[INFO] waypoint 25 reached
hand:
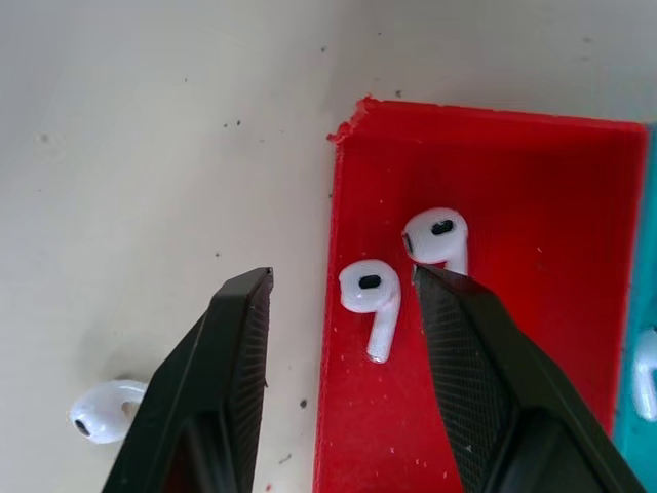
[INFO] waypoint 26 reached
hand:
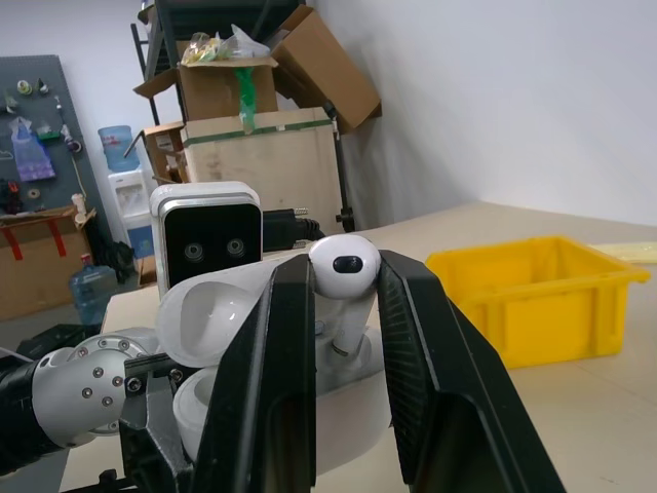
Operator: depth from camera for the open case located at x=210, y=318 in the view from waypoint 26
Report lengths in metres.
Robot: 0.114
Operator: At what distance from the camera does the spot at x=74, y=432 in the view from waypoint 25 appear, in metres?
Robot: 0.150
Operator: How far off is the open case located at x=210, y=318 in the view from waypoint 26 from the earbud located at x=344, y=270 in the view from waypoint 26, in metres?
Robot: 0.044
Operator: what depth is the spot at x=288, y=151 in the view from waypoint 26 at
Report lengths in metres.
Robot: 1.105
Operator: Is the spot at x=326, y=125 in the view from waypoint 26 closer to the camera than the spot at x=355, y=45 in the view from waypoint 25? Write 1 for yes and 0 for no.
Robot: 0
